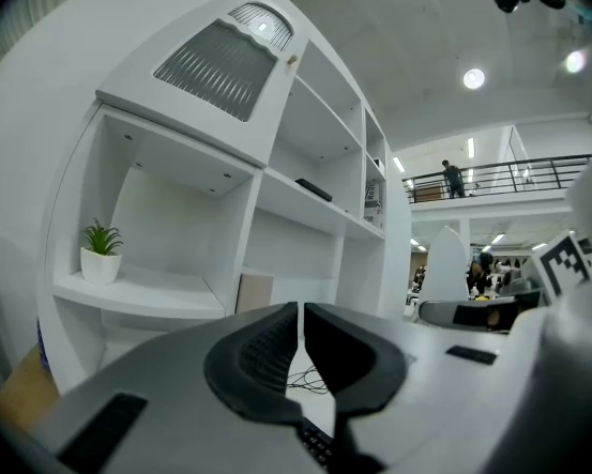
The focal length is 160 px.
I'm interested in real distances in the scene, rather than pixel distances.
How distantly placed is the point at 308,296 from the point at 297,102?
2.619ft

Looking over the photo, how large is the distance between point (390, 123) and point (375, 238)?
550.2cm

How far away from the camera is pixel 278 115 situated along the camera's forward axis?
27.7 centimetres

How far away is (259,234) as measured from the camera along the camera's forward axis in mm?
582

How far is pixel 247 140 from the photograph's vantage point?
0.24m

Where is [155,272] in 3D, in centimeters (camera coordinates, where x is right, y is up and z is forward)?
(-35.0, -9.4, 33.2)

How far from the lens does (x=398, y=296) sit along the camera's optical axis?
169.1 centimetres

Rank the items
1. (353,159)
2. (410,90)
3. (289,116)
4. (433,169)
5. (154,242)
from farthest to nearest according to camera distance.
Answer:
1. (433,169)
2. (410,90)
3. (353,159)
4. (289,116)
5. (154,242)

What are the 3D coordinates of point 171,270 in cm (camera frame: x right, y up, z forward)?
(-32.8, -9.3, 36.9)

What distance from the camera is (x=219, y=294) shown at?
276mm

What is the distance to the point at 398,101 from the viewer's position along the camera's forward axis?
3.16 metres

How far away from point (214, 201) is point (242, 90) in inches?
11.92

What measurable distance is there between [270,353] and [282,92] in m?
0.43

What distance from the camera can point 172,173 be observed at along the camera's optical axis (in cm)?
29.2

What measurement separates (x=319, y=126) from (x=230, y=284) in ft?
1.88

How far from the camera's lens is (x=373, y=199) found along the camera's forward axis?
0.77 m

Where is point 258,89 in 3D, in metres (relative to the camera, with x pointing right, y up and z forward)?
(-0.078, 0.295, 0.246)

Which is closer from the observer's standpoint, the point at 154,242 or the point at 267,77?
the point at 267,77

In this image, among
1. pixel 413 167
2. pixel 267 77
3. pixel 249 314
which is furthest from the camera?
pixel 413 167

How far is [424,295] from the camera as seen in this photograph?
5.129 feet

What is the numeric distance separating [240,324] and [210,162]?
0.26 metres

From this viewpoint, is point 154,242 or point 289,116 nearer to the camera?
point 154,242

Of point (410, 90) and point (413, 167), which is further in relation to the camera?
point (413, 167)
